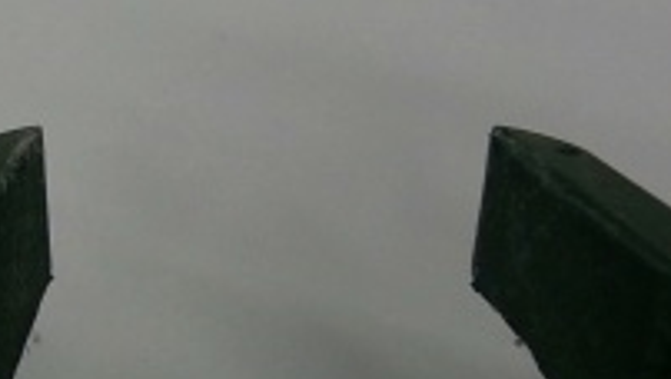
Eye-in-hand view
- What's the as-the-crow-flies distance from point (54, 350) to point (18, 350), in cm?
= 4.4
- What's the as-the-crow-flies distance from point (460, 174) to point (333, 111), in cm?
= 3.0
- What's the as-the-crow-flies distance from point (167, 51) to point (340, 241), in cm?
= 6.1
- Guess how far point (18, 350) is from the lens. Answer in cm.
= 8.2
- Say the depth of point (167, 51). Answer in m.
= 0.165
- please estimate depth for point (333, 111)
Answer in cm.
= 16.2
